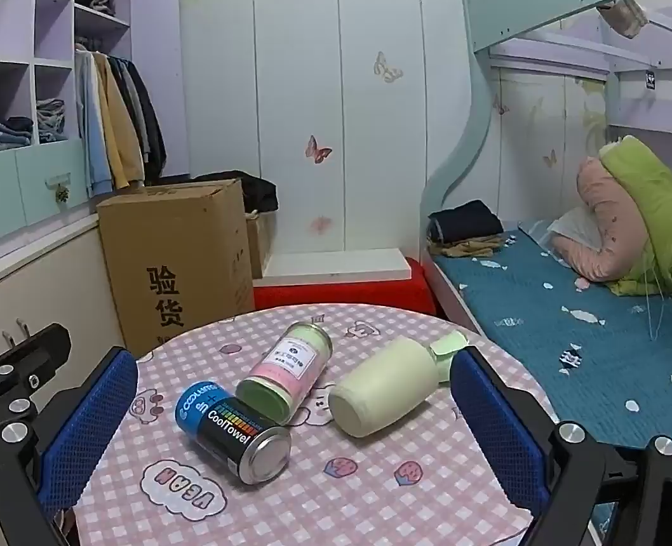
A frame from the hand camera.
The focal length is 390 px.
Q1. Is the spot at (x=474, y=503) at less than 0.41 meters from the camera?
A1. yep

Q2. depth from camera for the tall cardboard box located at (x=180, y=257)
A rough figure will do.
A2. 1.16 meters

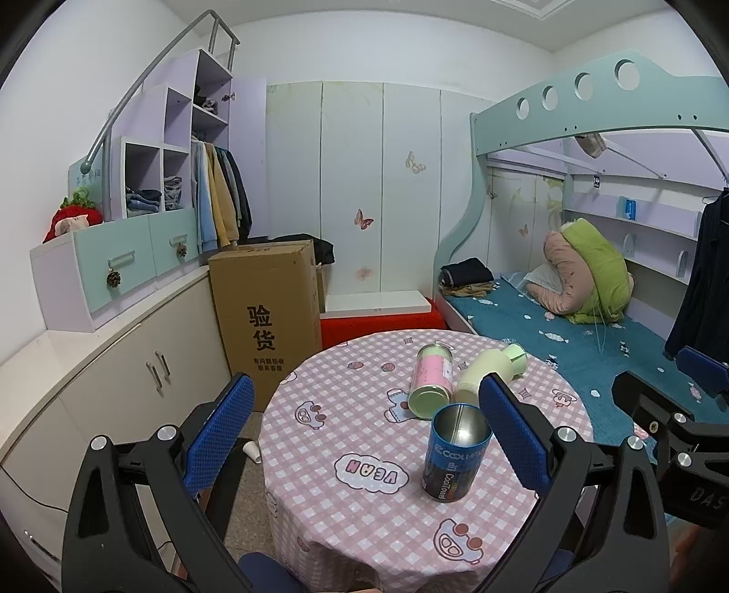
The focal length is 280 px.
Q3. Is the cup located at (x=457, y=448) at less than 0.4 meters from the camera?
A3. yep

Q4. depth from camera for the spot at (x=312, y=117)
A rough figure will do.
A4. 1.51 meters

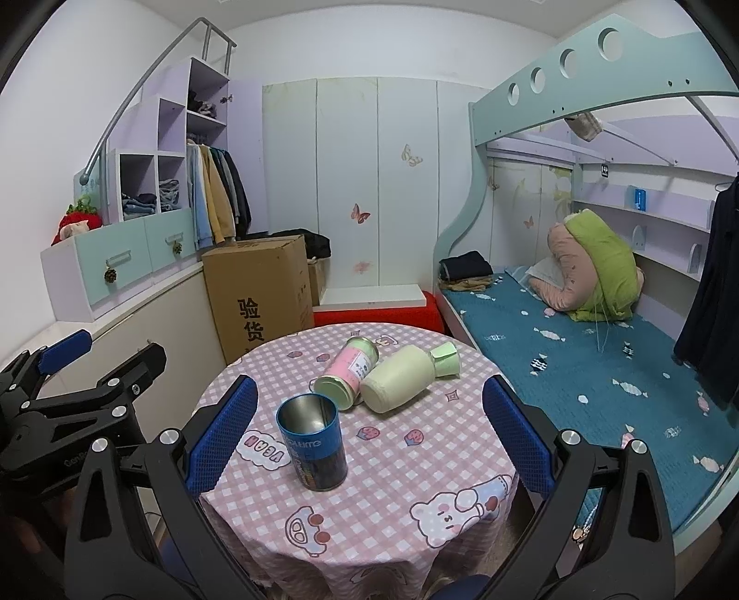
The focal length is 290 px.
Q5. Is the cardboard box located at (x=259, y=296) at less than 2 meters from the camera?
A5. yep

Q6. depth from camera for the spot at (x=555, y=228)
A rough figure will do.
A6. 1.41 meters

